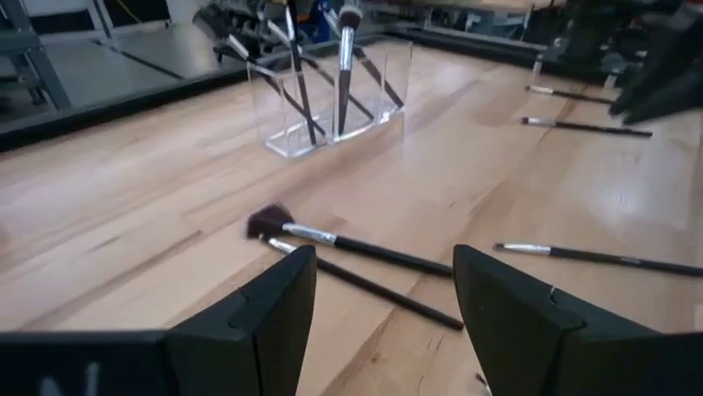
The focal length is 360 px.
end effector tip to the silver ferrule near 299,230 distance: 15.2 centimeters.
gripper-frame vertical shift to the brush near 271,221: Down by 4.8 centimeters.
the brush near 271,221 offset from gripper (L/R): Left by 7.1 centimeters.
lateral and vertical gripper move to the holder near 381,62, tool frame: Right by 1.7 centimeters, then up by 6.5 centimeters.
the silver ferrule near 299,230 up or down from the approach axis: Down.
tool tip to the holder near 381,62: 31.0 centimeters.
